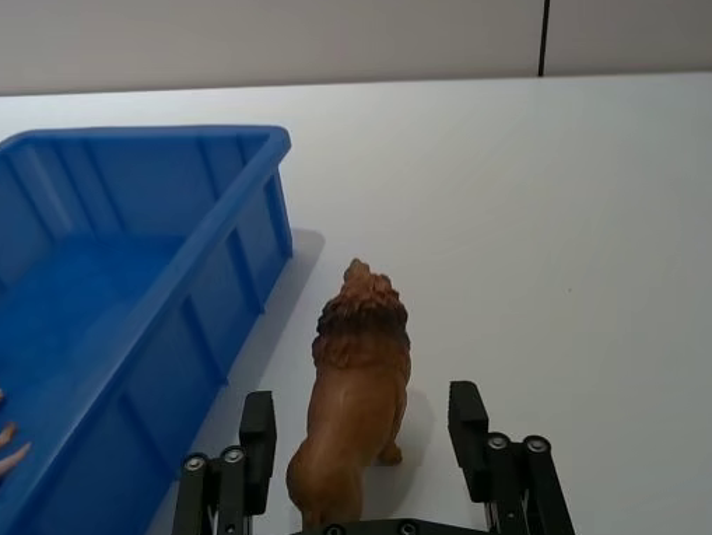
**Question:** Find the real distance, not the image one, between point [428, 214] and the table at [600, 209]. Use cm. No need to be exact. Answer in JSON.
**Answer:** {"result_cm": 10}

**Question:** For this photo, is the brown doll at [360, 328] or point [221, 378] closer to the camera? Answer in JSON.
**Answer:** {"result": "brown doll at [360, 328]"}

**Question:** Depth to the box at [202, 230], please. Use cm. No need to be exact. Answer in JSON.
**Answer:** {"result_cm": 22}

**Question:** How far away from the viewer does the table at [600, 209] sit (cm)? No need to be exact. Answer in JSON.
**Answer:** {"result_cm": 33}

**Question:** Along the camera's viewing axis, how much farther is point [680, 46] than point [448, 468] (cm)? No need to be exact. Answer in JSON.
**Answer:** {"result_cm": 25}

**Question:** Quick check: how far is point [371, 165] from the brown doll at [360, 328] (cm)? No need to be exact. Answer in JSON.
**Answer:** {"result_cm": 24}

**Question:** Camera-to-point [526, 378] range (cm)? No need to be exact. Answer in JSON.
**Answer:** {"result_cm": 24}

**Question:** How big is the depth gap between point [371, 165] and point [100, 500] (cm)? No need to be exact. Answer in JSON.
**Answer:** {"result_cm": 23}

